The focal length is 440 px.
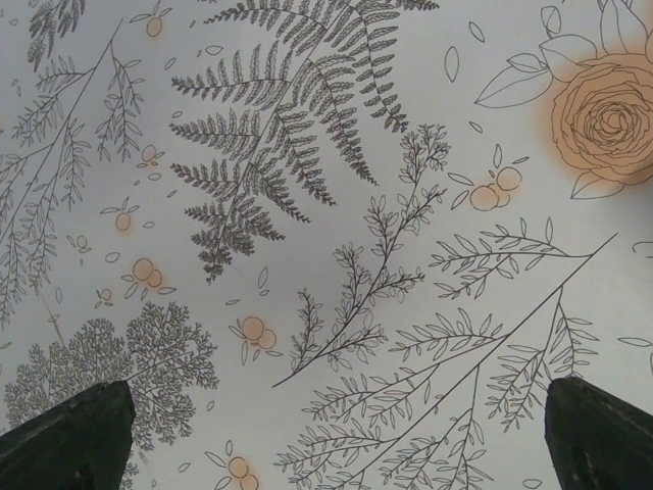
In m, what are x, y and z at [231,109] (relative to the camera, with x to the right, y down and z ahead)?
(-0.040, -0.057, 0.185)

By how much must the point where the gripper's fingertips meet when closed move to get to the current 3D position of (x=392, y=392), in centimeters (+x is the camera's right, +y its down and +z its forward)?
(2.3, 2.2, 7.3)

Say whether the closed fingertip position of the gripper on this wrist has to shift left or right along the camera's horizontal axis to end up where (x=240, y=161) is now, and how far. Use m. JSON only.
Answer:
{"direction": "left", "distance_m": 0.038}

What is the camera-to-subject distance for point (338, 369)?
0.174m

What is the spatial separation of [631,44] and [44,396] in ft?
0.954

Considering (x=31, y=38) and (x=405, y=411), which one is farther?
(x=31, y=38)

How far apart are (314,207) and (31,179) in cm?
15.1

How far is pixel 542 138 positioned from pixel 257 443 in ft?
0.533

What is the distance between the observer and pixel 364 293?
17.0 centimetres

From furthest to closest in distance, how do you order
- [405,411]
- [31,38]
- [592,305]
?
[31,38] → [405,411] → [592,305]

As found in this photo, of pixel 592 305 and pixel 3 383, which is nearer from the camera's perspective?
pixel 592 305

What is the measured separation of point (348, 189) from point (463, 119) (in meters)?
0.049

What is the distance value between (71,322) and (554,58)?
23.5 centimetres

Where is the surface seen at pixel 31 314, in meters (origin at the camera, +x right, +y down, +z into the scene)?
(-0.149, 0.035, 0.222)

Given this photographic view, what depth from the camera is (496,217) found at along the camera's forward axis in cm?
15.5

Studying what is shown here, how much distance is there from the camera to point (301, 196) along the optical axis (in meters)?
0.177

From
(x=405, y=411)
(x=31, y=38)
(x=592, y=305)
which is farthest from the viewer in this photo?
(x=31, y=38)

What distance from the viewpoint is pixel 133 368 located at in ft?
0.670

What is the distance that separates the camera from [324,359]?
17.6 cm

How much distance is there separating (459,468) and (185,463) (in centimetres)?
11.9

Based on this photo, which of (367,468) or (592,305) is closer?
(592,305)

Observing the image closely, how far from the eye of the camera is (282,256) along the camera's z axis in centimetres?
18.0

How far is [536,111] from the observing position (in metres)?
0.150

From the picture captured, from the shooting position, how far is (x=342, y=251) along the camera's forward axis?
17.3 cm

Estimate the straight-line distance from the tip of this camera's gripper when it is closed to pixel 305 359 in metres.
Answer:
0.085

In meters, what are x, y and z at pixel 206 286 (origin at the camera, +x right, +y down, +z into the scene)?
(-0.052, 0.018, 0.191)

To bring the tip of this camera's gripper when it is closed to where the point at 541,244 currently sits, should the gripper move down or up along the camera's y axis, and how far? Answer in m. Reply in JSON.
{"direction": "up", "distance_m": 0.034}
